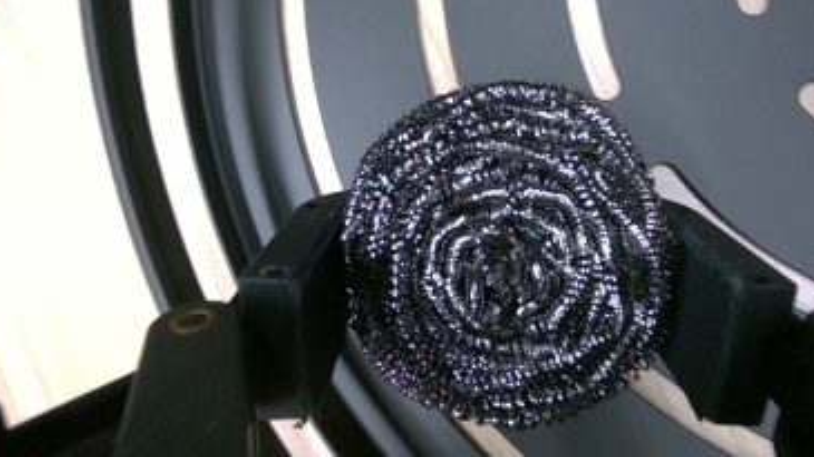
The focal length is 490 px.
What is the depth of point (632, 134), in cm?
12.7
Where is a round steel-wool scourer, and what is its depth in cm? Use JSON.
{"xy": [507, 239], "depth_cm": 6.2}
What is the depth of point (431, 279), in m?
0.065
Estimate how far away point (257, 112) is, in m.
0.141
